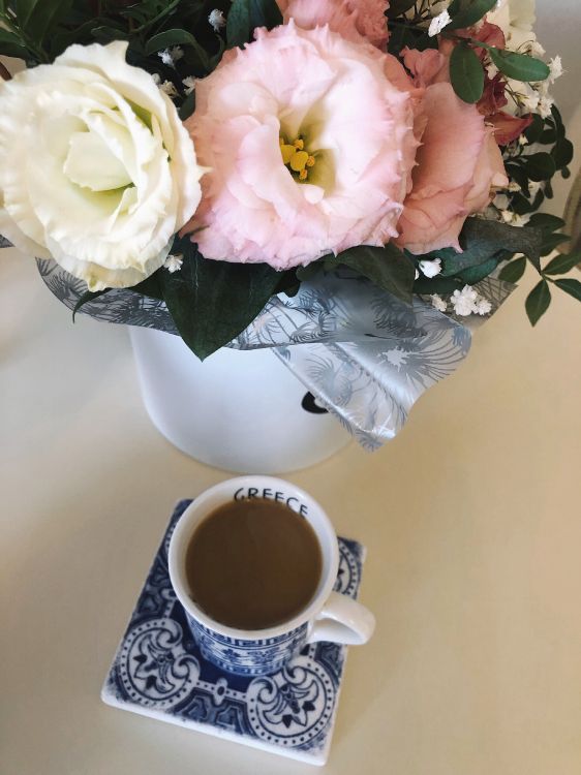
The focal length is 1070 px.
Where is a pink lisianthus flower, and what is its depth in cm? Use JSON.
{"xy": [301, 149], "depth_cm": 36.0}
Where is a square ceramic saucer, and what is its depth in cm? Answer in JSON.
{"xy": [223, 694], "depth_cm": 45.5}
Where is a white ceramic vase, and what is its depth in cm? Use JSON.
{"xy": [233, 407], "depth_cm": 48.0}
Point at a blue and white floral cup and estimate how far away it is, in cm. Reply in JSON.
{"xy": [293, 631], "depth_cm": 42.7}
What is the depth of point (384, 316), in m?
0.415
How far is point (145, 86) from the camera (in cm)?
32.7
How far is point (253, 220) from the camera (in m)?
0.344
